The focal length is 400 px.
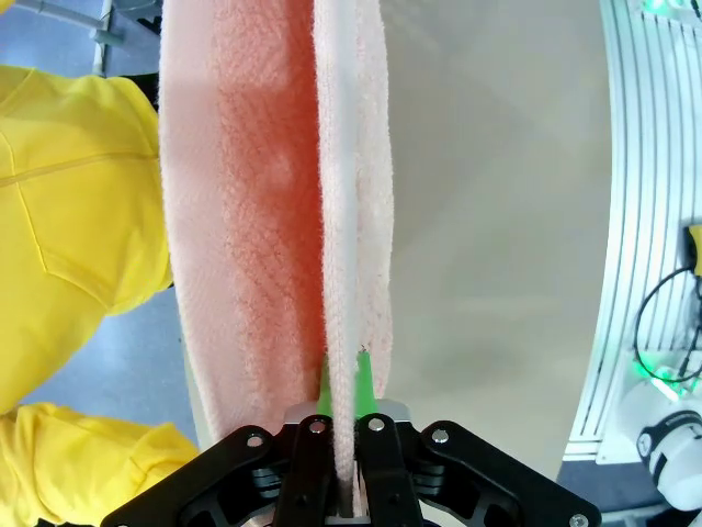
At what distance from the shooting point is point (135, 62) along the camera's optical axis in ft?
4.801

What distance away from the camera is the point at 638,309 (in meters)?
0.552

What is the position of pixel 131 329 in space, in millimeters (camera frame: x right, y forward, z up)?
(-1072, 1735, -294)

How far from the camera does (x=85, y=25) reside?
1.350 m

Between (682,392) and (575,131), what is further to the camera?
(682,392)

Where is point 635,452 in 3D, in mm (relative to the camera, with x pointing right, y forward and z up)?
(569, 585, -364)

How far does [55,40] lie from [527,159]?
8.050 ft

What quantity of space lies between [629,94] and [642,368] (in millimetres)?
468

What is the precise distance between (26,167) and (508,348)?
0.611 metres

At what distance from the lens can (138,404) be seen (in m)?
1.834

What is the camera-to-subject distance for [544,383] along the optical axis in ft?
1.554

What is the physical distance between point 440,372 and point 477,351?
0.186 ft

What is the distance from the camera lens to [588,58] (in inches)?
14.89

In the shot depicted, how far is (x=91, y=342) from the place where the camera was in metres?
1.831

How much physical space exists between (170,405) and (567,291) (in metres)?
1.884

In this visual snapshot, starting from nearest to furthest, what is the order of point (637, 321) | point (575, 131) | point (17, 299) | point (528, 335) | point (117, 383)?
1. point (17, 299)
2. point (575, 131)
3. point (528, 335)
4. point (637, 321)
5. point (117, 383)

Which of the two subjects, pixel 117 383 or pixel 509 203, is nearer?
pixel 509 203

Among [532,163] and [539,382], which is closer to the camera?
[532,163]

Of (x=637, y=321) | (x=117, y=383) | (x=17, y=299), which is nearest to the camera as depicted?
(x=17, y=299)

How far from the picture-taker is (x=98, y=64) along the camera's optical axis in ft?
4.823

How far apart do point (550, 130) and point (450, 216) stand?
164mm

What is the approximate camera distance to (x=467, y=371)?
0.494 m

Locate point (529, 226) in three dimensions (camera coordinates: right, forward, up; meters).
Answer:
(0.214, 0.441, 0.051)
